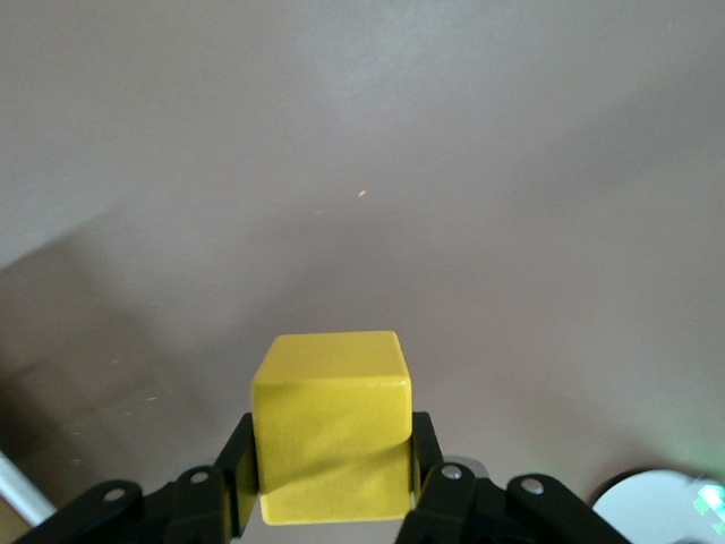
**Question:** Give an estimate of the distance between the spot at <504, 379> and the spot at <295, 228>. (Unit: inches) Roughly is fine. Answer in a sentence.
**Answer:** The 3D distance between the spot at <504, 379> and the spot at <295, 228> comes to 11 in.

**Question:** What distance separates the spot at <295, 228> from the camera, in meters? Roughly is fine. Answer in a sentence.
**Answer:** The spot at <295, 228> is at a depth of 0.42 m.

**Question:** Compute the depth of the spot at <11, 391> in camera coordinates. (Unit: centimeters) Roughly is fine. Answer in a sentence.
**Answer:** The estimated depth of the spot at <11, 391> from the camera is 46 cm.

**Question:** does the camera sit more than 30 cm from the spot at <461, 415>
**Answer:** yes

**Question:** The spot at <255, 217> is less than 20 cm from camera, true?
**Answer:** no

